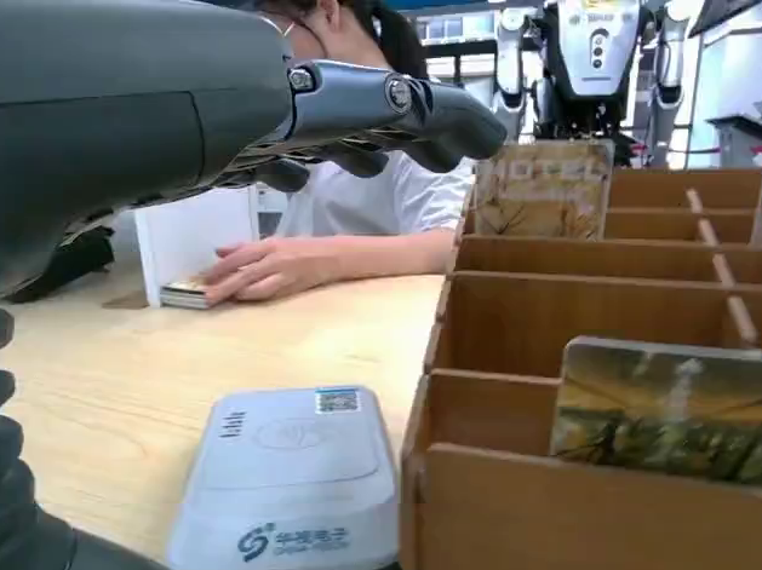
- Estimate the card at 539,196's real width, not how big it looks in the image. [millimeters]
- 52 mm
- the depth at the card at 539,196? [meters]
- 0.214 m
